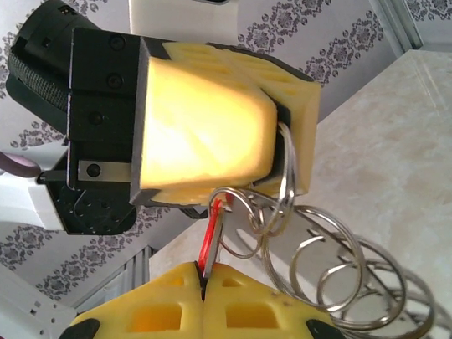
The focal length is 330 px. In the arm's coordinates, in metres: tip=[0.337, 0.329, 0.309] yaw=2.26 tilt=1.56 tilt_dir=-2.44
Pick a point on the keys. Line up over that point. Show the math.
Keys: pixel (212, 232)
Spot straight below the gripper: below the image
Gap right in the image ≈ 0.011 m
Gap up in the image ≈ 0.004 m
Image right, in the arm's axes = (cos(yaw), sin(yaw)) = (cos(2.26), sin(2.26)) = (-0.636, 0.772)
Image up, in the arm's axes = (-sin(yaw), cos(yaw)) = (-0.772, -0.636)
Move = gap right × image right + gap up × image up = 0.011 × (-0.636, 0.772) + 0.004 × (-0.772, -0.636) = (-0.010, 0.006) m
Goal = tip + move = (0.337, 0.329) + (-0.010, 0.006) = (0.327, 0.335) m
Length of the move = √((-0.010)² + 0.006²) = 0.012 m
Already lined up (within 0.02 m)? 0.012 < 0.02, so yes
